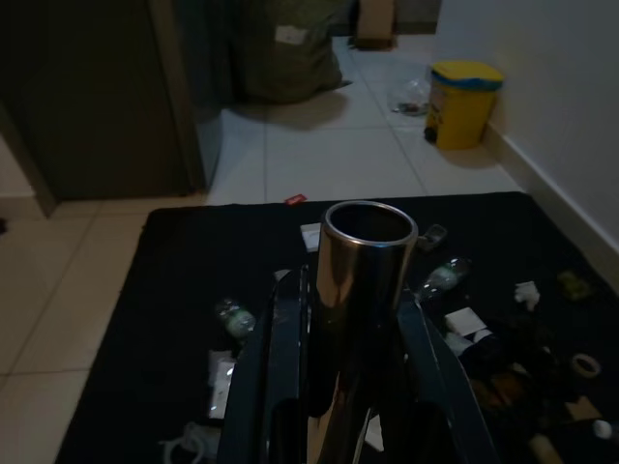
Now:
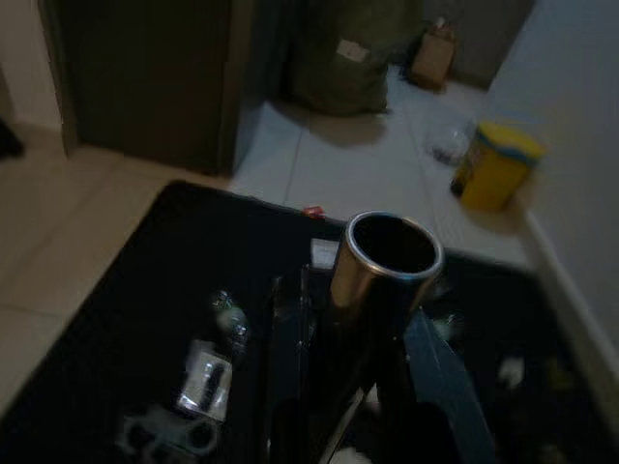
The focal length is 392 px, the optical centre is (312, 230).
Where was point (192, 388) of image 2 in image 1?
[220, 398]
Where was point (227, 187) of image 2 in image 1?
[206, 201]
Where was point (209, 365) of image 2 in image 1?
[229, 373]
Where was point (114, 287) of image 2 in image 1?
[124, 327]
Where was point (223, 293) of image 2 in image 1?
[227, 301]
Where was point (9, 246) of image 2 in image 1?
[15, 318]
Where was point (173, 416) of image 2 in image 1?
[209, 429]
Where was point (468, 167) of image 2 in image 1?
[435, 112]
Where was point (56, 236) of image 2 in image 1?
[57, 295]
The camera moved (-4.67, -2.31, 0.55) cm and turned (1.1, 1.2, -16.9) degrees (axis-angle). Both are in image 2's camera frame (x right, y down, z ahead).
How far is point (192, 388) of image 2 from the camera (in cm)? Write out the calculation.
In image 1: (220, 398)
Lens distortion: small
Without the rotation = (220, 398) rotated by (-1.1, -1.2, 16.9) degrees = (164, 372)
Parallax in x = 164 - 192 = -28 px
Pixels from centre = 164 - 312 = -148 px
Depth = (focal length * move right - pixels from centre * move ahead) / parallax = (392 * (-4.67) - (-148) * 0.55) / (-28) = (-1830.64 - (-81.4)) / (-28) = -1749.24 / (-28) = 62.5 cm
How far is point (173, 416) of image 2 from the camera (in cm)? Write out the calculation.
In image 1: (209, 429)
Lens distortion: small
Without the rotation = (209, 429) rotated by (-1.1, -1.2, 16.9) degrees = (144, 399)
Parallax in x = 144 - 173 = -29 px
Pixels from centre = 144 - 312 = -168 px
Depth = (focal length * move right - pixels from centre * move ahead) / parallax = (392 * (-4.67) - (-168) * 0.55) / (-29) = (-1830.64 - (-92.4)) / (-29) = -1738.24 / (-29) = 59.9 cm
